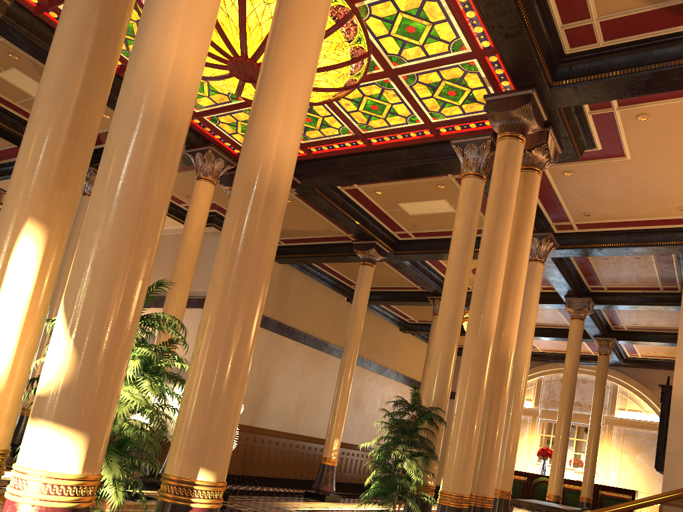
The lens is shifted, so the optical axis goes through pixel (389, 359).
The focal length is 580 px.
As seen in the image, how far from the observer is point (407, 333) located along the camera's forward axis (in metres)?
23.0

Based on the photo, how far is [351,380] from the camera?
42.6 ft

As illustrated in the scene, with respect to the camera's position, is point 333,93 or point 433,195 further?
point 433,195

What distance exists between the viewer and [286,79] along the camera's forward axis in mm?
3620

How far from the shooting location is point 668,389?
11201 mm

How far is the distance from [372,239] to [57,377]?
1098cm

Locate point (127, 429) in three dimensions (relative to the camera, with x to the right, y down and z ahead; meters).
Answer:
(-1.57, 0.43, 3.50)

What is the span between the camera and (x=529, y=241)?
7859 mm

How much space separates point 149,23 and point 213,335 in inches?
63.7

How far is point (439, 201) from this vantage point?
447 inches

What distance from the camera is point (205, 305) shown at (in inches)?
136

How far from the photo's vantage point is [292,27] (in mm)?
3669

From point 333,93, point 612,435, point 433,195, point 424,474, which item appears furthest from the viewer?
point 612,435

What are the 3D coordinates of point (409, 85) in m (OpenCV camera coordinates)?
(0.26, -3.75, 7.93)

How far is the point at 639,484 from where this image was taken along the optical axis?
21104 millimetres

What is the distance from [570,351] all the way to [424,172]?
7.04 meters

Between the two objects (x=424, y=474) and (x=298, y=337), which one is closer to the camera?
(x=424, y=474)

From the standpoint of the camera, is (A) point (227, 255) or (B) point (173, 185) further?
(A) point (227, 255)

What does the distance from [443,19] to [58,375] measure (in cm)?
604

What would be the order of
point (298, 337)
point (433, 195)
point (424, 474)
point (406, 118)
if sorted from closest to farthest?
point (424, 474) < point (406, 118) < point (433, 195) < point (298, 337)

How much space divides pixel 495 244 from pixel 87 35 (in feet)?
15.8

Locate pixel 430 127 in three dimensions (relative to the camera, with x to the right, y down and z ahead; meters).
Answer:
(0.61, -3.51, 8.76)

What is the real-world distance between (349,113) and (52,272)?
6587mm
